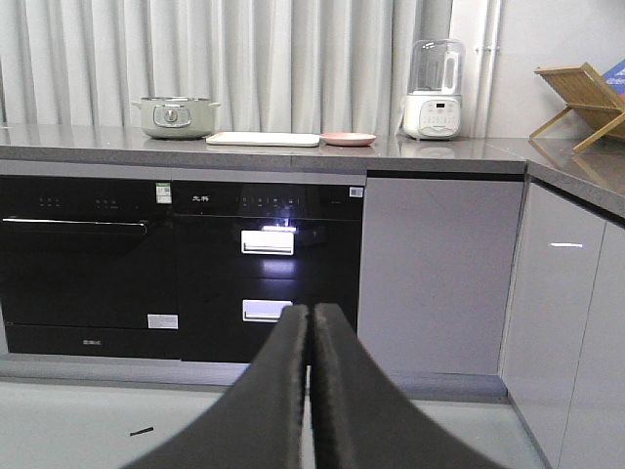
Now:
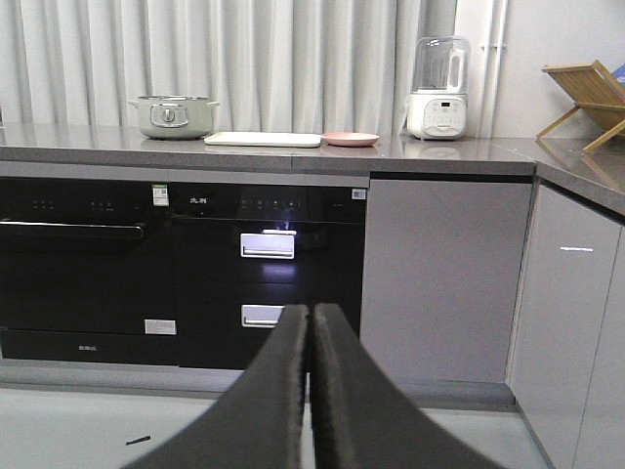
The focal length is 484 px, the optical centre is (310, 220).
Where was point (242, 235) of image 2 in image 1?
[243, 232]
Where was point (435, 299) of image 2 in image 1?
[430, 294]
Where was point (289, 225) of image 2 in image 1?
[288, 222]
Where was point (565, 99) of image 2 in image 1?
[558, 100]
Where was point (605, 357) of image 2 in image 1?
[592, 347]
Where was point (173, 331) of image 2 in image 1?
[175, 326]
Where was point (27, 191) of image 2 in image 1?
[33, 189]
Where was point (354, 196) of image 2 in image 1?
[351, 194]
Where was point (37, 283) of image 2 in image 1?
[43, 279]
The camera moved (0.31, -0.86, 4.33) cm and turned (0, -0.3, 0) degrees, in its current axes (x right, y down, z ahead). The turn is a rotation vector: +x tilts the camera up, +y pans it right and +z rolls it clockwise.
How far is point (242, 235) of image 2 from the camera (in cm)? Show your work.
Same point in image 1: (243, 232)
Lens distortion: small
Corrected for the turn = (243, 232) rotated by (0, 0.3, 0) degrees = (246, 232)
Parallax in x = 246 - 242 = 4 px, too small to triangulate
Estimated depth ~ 148.4 cm
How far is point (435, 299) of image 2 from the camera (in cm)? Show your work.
Same point in image 1: (430, 294)
Lens distortion: small
Corrected for the turn = (430, 294) rotated by (0, 0.3, 0) degrees = (433, 294)
Parallax in y = 294 - 299 = -5 px, too small to triangulate
Estimated depth ~ 151.0 cm
